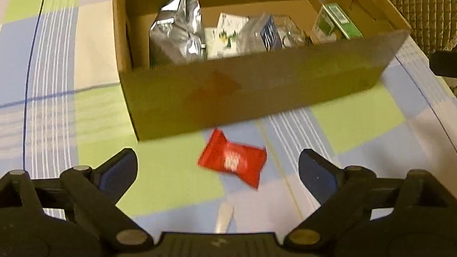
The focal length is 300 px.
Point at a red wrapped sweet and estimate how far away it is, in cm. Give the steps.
Pixel: (232, 162)
Opposite edges: (205, 146), (262, 169)
Size in pixels = sqrt((262 - 205)^2 + (169 - 146)^2) = 61 px
True size: about 6.6 cm
Distance = focal length * true size / size in pixels = 300 * 6.6 / 61 = 32.5 cm
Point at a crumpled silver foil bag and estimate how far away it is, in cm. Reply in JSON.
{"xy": [177, 32], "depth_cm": 34.2}
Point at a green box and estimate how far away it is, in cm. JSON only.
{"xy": [337, 22], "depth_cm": 38.9}
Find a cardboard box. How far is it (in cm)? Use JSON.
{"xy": [256, 83], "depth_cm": 28.6}
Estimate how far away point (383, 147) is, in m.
0.344
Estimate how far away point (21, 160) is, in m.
0.277
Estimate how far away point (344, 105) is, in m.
0.378
